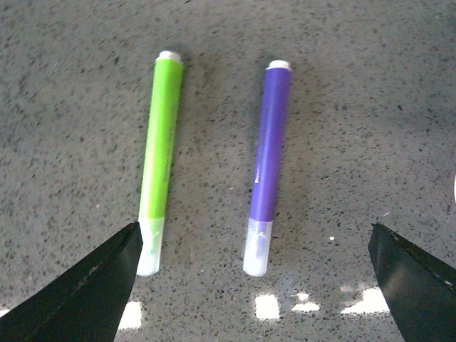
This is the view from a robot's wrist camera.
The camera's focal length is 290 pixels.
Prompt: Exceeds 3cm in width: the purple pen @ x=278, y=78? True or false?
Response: false

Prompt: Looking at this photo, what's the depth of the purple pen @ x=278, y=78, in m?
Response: The purple pen @ x=278, y=78 sits about 0.167m away.

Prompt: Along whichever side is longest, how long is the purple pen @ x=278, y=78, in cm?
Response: I make the purple pen @ x=278, y=78 about 13.1cm.

